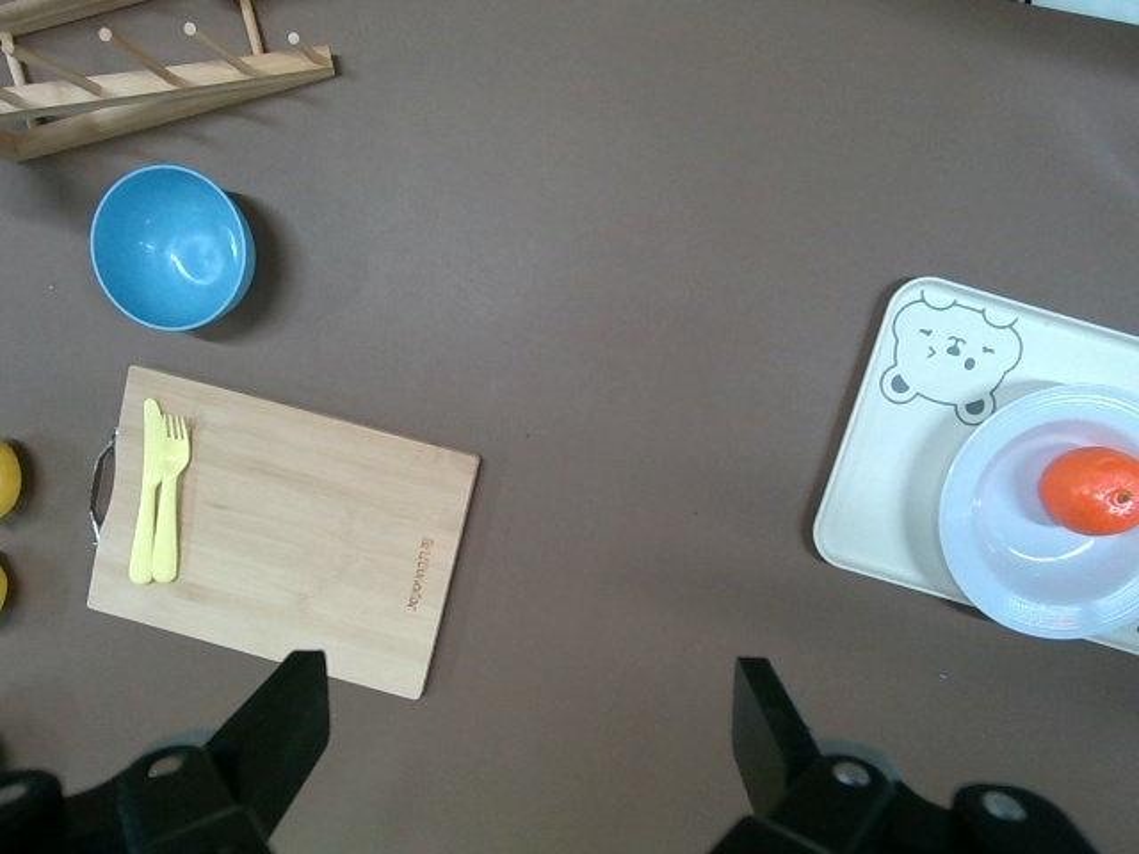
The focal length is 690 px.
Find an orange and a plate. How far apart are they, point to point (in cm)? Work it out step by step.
Orange: at (1090, 490), depth ≈ 54.7 cm
Plate: at (995, 534), depth ≈ 61.3 cm
Difference across the image ≈ 5.7 cm
Depth difference = 61.3 − 54.7 = 6.6 cm
Distance = √(difference across the image² + depth difference²) = √(5.7² + 6.6²) = 8.7 cm
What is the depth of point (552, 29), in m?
0.59
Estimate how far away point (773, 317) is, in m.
0.61
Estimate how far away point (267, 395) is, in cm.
63.2
